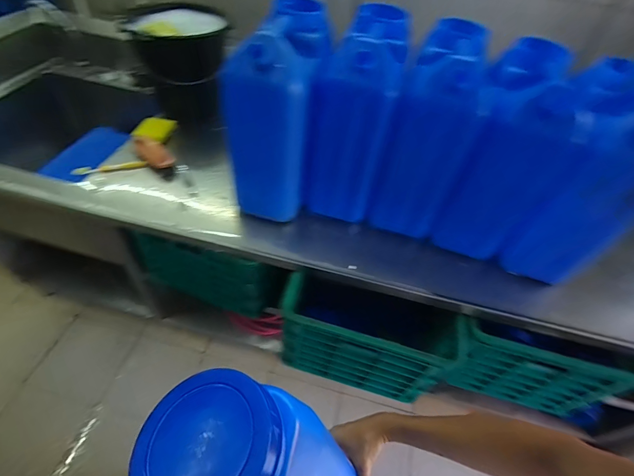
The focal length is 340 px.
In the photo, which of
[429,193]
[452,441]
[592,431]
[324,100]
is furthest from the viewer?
[592,431]

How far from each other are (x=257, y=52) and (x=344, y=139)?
0.24 m

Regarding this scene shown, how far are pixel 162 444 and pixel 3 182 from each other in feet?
3.10

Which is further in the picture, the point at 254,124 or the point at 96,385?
the point at 96,385

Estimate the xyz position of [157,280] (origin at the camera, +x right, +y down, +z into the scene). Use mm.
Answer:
(-531, 141, 1126)

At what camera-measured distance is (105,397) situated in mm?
1265

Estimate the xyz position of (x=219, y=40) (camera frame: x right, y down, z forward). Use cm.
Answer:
(-28.9, -58.3, 99.9)

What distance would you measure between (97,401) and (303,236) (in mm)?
1045

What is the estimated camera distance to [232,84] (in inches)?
24.24

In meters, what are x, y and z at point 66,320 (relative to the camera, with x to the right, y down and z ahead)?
(-1.079, 0.353, 1.462)

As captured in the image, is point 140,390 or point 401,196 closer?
point 401,196

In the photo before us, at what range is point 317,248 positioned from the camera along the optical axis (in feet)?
2.98

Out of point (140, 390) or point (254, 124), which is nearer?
point (254, 124)

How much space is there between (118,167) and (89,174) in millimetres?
73

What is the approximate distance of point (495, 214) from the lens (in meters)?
0.98

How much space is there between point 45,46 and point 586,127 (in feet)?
5.81

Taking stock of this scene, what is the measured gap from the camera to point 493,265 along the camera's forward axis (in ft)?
2.67

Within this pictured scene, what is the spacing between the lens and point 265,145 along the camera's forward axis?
0.71 m

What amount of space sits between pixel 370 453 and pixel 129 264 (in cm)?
91.8

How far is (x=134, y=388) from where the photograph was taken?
4.271 ft

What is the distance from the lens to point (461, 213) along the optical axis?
3.487ft

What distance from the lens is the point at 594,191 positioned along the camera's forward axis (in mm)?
731

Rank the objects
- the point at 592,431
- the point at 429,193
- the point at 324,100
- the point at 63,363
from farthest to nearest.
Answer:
the point at 63,363
the point at 592,431
the point at 429,193
the point at 324,100
